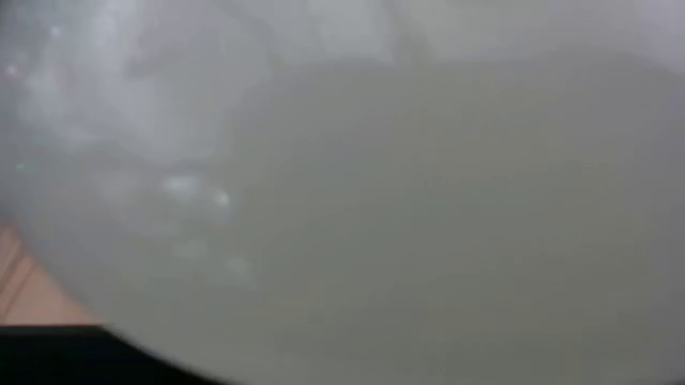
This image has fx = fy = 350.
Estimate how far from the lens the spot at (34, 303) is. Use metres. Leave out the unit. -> 0.206
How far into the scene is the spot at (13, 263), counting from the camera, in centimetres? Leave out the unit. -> 22.7
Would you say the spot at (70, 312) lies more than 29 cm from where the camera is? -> no
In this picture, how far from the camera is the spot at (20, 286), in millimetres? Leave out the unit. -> 215
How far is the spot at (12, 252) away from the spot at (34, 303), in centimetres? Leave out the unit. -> 5.3
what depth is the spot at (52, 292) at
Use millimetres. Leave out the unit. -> 211
